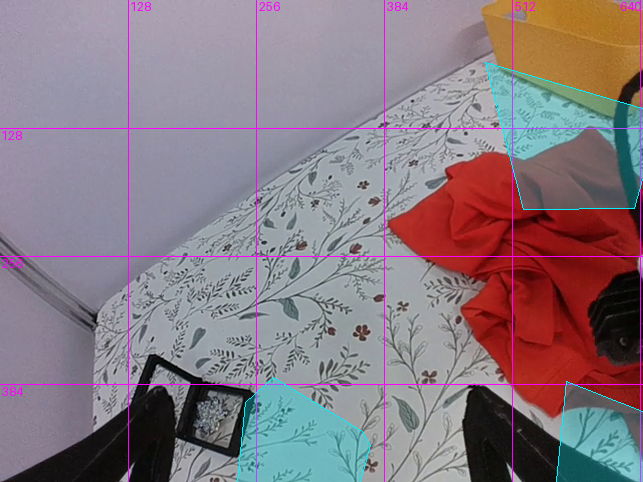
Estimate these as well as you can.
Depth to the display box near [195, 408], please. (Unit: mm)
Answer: 310 millimeters.
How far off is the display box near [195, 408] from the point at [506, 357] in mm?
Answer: 299 millimeters.
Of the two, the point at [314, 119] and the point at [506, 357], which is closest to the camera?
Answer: The point at [506, 357].
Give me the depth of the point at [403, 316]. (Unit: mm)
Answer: 305 millimeters.
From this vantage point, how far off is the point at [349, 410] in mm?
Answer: 266 millimeters.
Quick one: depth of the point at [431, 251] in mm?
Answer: 334 millimeters.
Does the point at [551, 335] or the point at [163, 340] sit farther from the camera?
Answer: The point at [163, 340].
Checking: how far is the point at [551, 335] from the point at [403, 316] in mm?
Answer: 136 millimeters.
